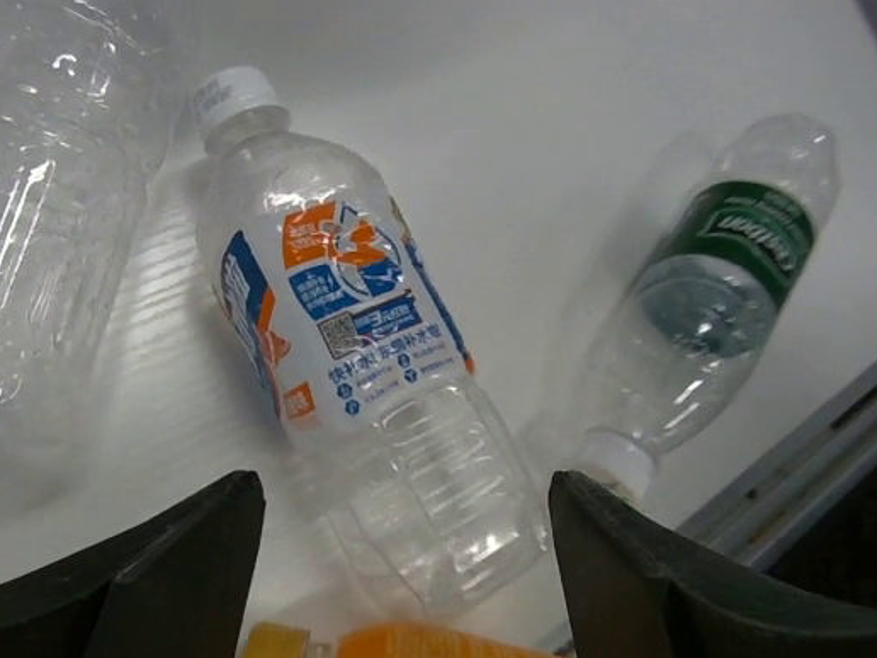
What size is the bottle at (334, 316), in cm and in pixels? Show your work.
Real span ~ 19.3 cm
Edges: (216, 74), (474, 601)
Span in the image = sqrt((474 - 216)**2 + (601 - 74)**2) = 587 px
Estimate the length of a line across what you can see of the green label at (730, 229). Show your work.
Real span ~ 5.7 cm
Edges: (685, 213), (806, 258)
Span in the image = sqrt((806 - 685)**2 + (258 - 213)**2) = 129 px
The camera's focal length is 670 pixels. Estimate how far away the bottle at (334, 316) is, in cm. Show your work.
Depth = focal length * real span / span in the image = 670 * 19.3 / 587 = 22.0 cm
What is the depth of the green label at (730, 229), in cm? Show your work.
Depth = focal length * real span / span in the image = 670 * 5.7 / 129 = 29.6 cm
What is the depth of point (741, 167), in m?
0.32
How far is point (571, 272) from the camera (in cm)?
32.4
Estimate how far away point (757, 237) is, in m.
0.29
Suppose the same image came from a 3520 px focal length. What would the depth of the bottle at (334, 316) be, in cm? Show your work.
Depth = focal length * real span / span in the image = 3520 * 19.3 / 587 = 115.7 cm
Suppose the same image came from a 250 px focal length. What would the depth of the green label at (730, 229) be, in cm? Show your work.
Depth = focal length * real span / span in the image = 250 * 5.7 / 129 = 11.0 cm
